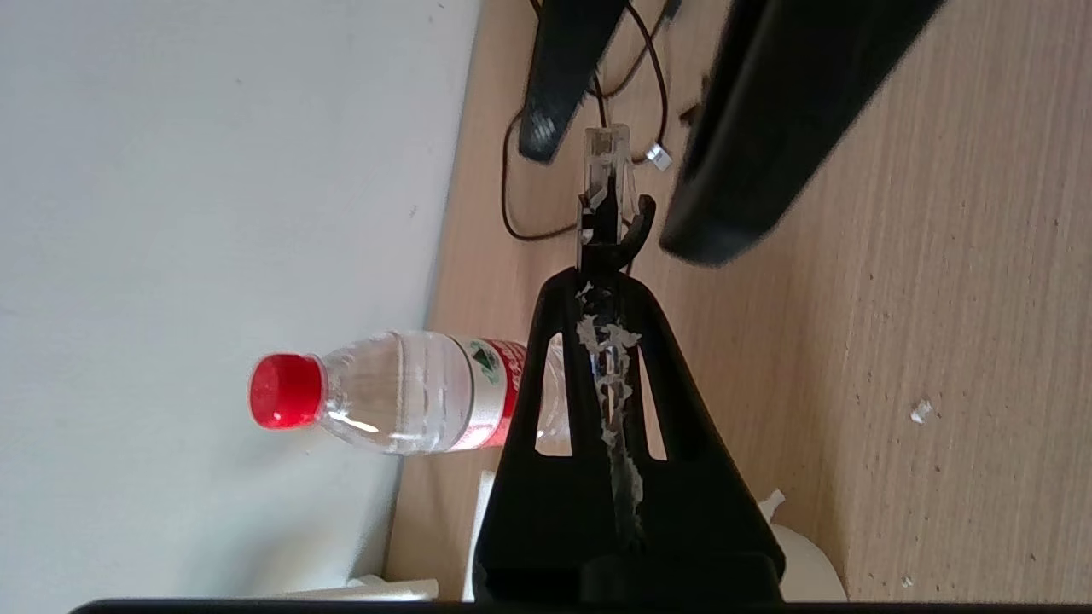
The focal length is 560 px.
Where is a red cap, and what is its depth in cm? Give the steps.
Pixel: (286, 380)
Edge pixels: (286, 354), (286, 428)
Apparent span = 428 - 354 = 74 px
Physical span ~ 3.2 cm
Distance = focal length * physical span / apparent span = 560 * 3.2 / 74 = 24.2 cm
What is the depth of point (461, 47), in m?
0.53
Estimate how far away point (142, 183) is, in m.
0.36
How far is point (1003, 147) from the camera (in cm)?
25.5
